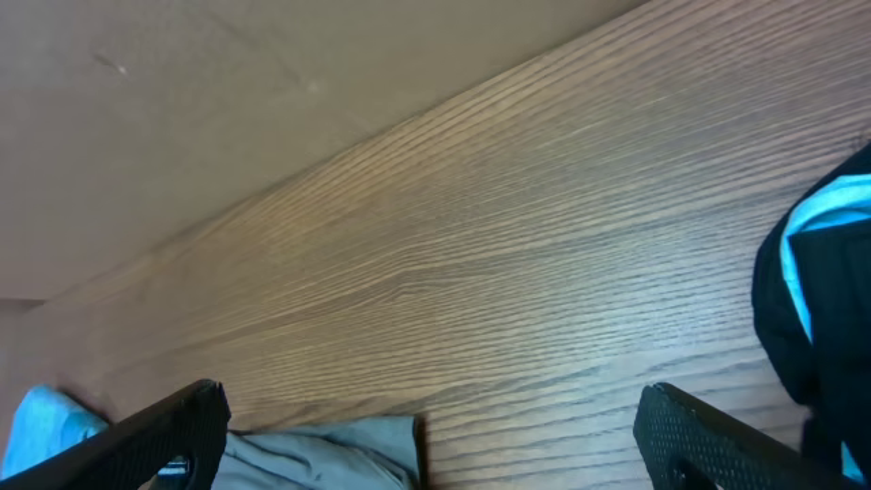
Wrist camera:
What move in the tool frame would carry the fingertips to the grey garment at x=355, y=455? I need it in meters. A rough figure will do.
0.06 meters left, then 0.24 meters down, then 0.19 meters forward

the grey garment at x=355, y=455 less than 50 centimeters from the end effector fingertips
yep

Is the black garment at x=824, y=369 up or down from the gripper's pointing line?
down

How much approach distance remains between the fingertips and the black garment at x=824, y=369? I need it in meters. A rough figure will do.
0.10 meters

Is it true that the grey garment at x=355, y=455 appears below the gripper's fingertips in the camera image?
yep

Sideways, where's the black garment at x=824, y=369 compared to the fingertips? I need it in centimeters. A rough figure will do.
19 centimeters right

